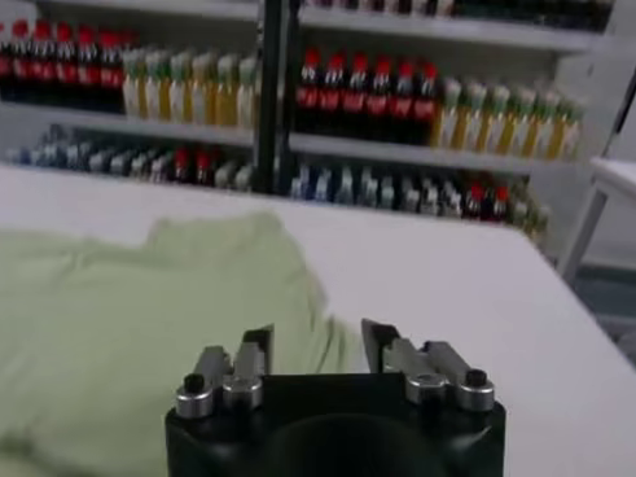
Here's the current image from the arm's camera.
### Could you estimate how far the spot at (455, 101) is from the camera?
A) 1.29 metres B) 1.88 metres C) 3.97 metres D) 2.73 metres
A

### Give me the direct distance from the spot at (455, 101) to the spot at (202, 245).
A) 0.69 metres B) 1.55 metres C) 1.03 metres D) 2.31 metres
C

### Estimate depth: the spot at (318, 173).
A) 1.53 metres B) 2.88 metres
A

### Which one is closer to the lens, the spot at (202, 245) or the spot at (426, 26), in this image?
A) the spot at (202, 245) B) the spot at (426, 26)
A

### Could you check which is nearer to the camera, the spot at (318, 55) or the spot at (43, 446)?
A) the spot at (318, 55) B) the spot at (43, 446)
B

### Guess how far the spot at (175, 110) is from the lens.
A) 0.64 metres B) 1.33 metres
B

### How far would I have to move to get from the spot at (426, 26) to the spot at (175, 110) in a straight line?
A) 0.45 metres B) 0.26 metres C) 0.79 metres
C

